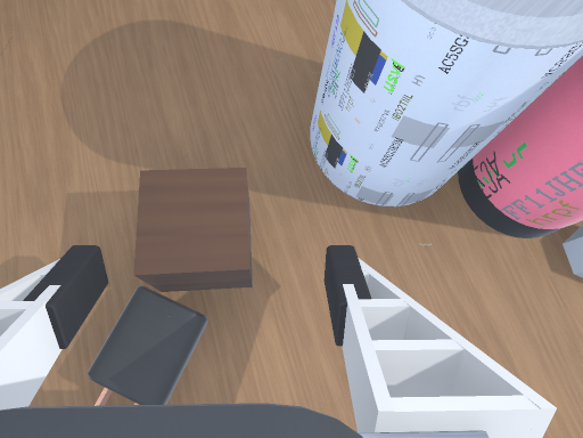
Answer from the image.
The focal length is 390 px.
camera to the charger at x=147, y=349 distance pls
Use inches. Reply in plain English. Roughly 5.6 in.
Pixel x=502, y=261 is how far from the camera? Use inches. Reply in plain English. About 7.2 in.
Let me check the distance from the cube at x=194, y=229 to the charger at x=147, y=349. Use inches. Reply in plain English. roughly 1.9 in
